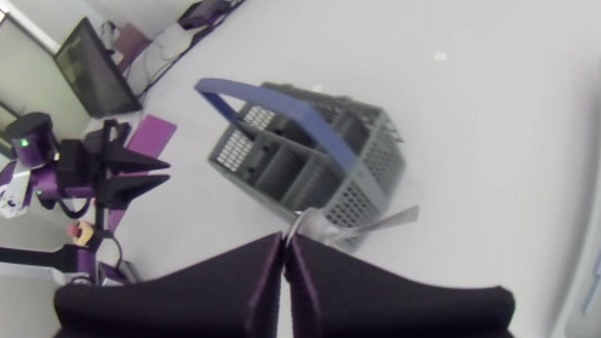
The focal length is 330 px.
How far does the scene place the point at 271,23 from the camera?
0.830 meters

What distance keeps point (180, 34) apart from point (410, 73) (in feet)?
3.575

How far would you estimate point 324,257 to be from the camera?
0.079 m

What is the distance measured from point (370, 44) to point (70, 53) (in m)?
1.160

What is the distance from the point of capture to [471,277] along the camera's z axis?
0.310 metres

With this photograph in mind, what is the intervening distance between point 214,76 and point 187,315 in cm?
87.8

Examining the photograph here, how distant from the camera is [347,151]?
0.305 metres

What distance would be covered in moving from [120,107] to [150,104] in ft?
0.573

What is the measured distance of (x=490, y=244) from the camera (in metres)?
0.316

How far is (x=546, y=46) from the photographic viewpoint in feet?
1.224

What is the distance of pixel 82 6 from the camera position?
2.107 m

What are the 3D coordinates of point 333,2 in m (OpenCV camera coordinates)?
(0.084, -0.411, 0.725)

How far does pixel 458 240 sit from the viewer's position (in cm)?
33.9

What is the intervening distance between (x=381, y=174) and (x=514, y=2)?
434 mm

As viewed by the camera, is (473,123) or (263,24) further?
(263,24)

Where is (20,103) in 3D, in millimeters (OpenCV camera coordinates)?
(-3679, -821, 3029)

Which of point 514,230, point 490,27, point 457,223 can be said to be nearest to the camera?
point 514,230

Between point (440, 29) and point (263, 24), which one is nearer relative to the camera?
point (440, 29)

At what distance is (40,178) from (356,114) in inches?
16.50

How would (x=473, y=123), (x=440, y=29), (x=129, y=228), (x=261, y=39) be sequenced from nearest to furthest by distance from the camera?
(x=473, y=123), (x=440, y=29), (x=129, y=228), (x=261, y=39)

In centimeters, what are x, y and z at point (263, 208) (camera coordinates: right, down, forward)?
(-5.9, 6.5, 51.8)

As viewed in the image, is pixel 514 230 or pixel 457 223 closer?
pixel 514 230

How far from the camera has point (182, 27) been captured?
1217mm
